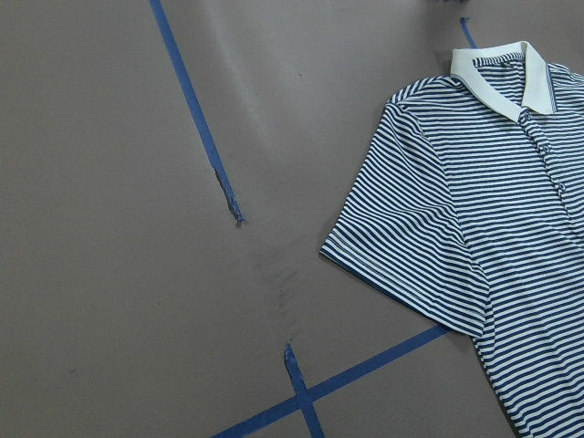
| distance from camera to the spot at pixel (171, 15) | 0.41 m |
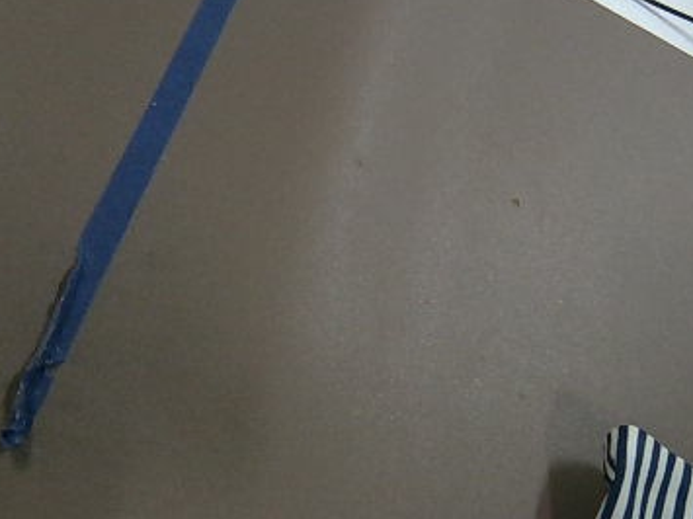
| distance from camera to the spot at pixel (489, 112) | 0.33 m |
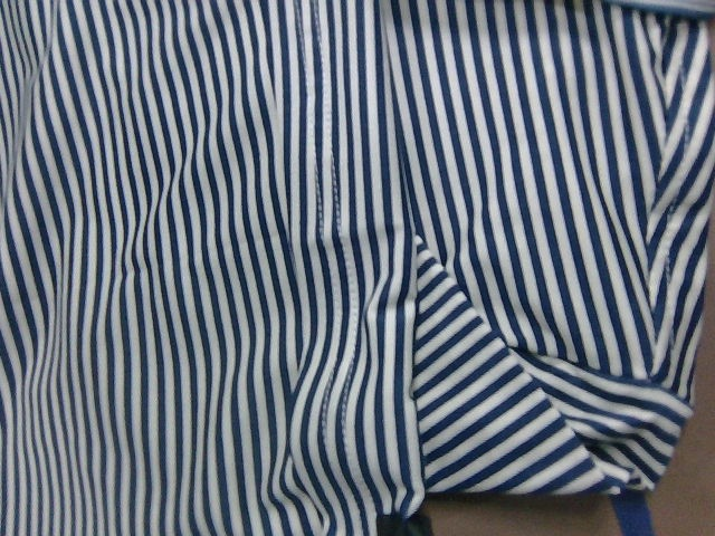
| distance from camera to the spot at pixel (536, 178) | 0.17 m |
